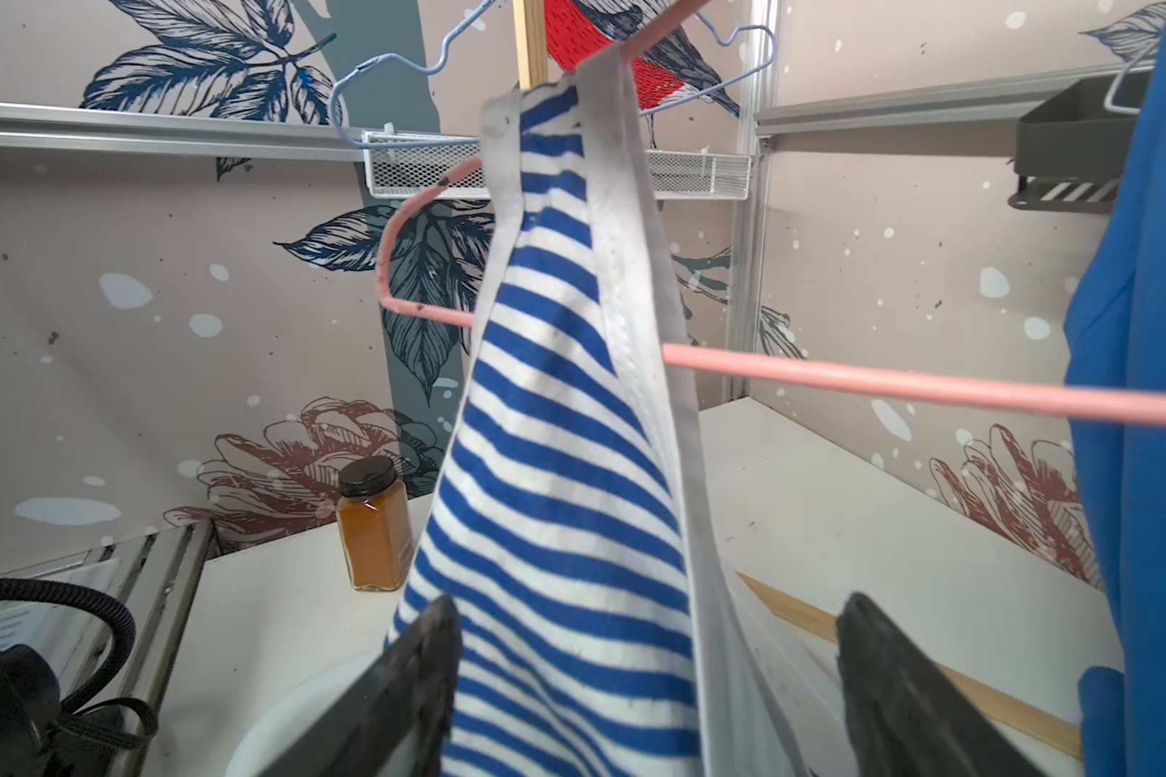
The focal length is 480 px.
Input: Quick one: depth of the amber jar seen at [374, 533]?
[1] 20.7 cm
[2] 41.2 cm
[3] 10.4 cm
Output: [2]
